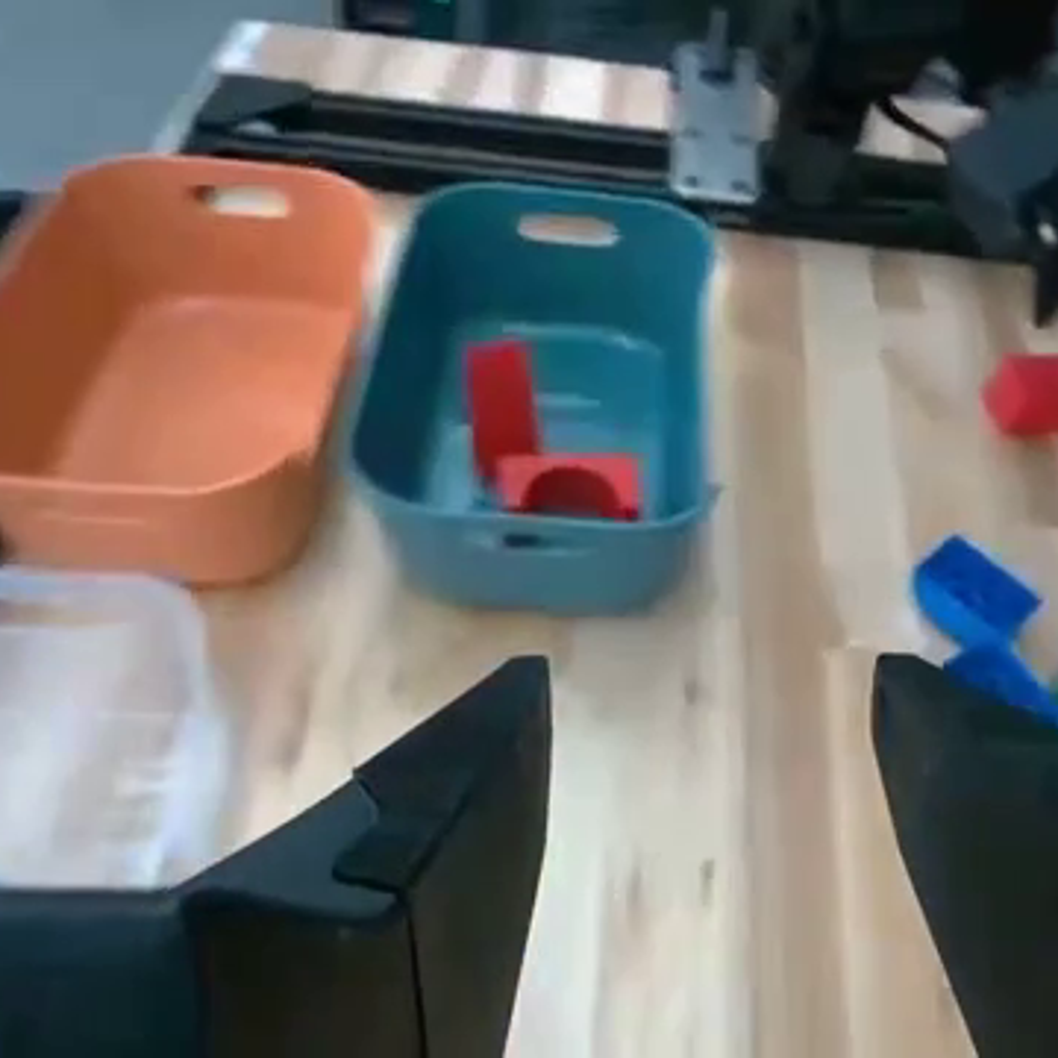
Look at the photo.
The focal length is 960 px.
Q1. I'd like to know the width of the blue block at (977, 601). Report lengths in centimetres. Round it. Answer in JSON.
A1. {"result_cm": 5}

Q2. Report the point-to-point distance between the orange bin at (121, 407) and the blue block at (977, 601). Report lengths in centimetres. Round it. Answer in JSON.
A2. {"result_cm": 41}

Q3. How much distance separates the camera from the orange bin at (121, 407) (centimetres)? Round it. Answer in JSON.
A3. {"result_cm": 45}

